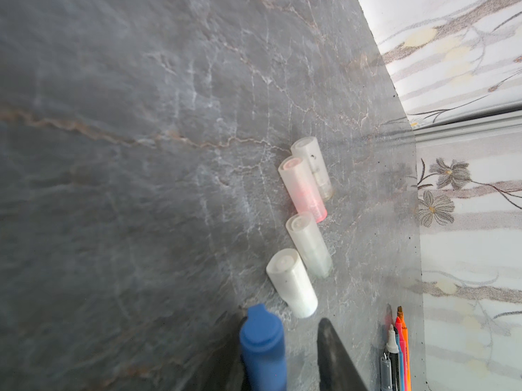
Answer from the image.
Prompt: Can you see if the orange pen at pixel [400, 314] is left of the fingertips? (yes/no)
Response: No.

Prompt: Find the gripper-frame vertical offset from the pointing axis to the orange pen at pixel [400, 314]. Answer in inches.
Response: 7.6 in down.

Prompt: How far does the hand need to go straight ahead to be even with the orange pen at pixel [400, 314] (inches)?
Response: 6.0 in.

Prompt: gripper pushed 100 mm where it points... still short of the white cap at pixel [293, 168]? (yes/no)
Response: No.

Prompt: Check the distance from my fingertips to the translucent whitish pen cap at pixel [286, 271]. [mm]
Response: 20 mm.

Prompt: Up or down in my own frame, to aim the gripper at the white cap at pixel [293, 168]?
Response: Up.

